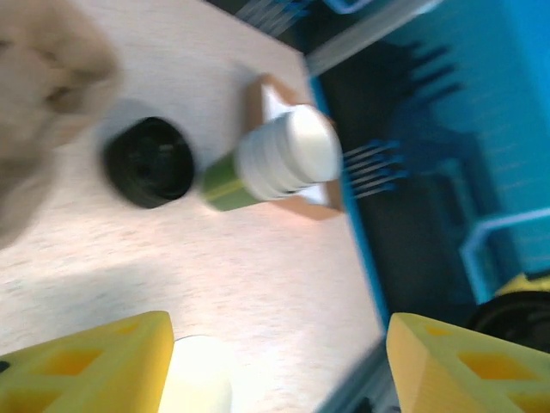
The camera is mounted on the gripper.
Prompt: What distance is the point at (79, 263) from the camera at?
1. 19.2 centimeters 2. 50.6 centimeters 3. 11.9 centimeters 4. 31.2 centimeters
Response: 4

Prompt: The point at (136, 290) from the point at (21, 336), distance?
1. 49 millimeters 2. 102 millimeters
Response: 2

